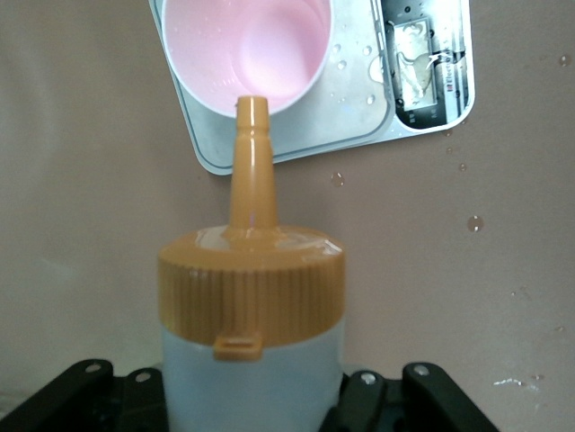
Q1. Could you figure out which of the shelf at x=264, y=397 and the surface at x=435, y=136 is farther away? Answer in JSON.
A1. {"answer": null}

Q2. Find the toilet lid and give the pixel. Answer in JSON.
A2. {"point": null}

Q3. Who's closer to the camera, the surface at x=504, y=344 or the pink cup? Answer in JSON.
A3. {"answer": "pink cup"}

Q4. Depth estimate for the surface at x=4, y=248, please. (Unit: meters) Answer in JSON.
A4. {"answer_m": 0.373}

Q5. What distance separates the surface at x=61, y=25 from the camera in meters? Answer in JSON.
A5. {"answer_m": 0.286}

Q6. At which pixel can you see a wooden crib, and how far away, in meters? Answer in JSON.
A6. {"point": null, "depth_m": null}

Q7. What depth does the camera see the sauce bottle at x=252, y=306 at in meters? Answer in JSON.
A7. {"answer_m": 0.074}

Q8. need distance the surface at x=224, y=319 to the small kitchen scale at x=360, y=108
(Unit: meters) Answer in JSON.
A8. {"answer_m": 0.192}

